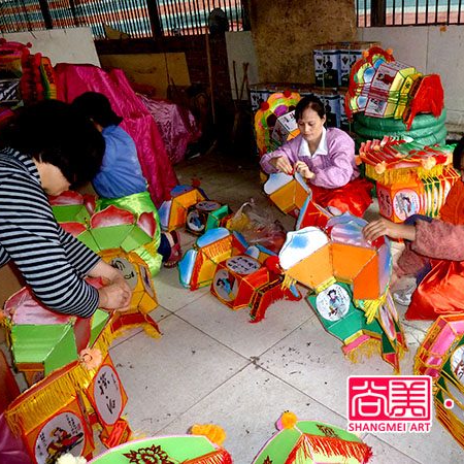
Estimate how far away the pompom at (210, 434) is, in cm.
108.0
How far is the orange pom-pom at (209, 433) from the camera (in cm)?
108.0
